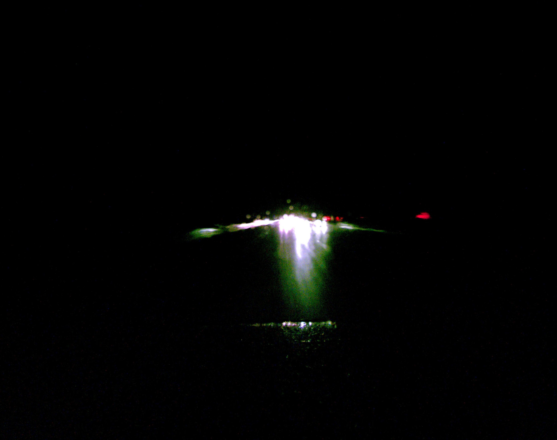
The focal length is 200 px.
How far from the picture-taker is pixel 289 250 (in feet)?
34.0

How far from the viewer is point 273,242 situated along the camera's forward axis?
14.7 metres

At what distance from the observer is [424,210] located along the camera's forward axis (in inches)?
2083

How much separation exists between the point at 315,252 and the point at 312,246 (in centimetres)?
235

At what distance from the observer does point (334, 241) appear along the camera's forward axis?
13.9 metres

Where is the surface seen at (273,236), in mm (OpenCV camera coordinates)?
(-548, 1386, 18954)

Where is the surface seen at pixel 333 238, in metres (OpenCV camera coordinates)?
(4.32, 1.30, 15.71)

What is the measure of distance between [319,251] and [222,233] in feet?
35.5

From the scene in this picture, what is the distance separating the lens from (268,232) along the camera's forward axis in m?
24.4

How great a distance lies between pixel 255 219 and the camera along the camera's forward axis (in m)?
46.4

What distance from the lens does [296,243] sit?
1330cm

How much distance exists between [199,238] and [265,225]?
38733 mm

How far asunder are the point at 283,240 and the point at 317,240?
2.70m

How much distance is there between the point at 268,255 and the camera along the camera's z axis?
30.5 feet

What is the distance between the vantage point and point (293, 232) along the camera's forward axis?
22.8m

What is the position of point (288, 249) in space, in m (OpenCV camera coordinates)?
(0.50, 1.51, 10.71)
